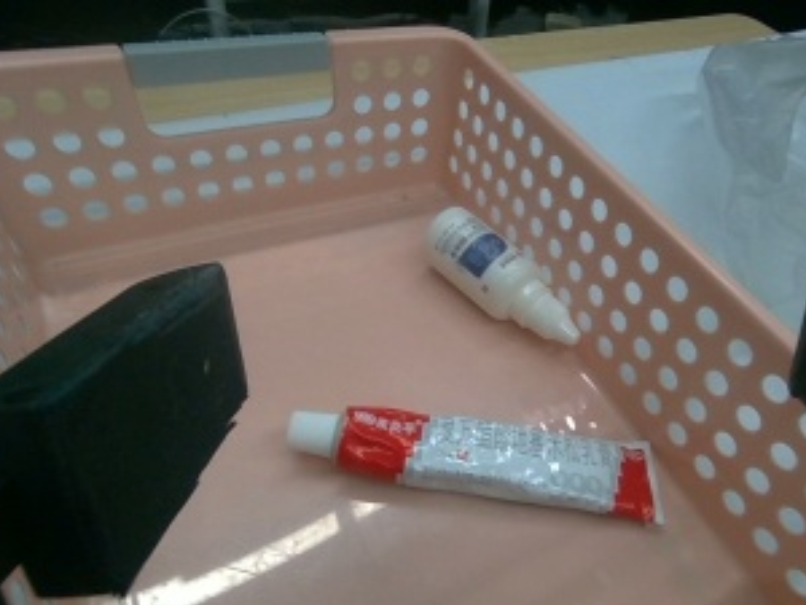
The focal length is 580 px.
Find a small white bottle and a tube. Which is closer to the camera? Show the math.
Small white bottle: pixel (487, 267), depth ≈ 24.9 cm
Tube: pixel (482, 458), depth ≈ 20.2 cm
Depths: 20.2 < 24.9
Closer to the camera: tube
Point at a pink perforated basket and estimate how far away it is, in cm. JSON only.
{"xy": [79, 203], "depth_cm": 23.5}
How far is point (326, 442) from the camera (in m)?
0.200
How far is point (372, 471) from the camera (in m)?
0.198
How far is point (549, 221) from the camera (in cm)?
24.9
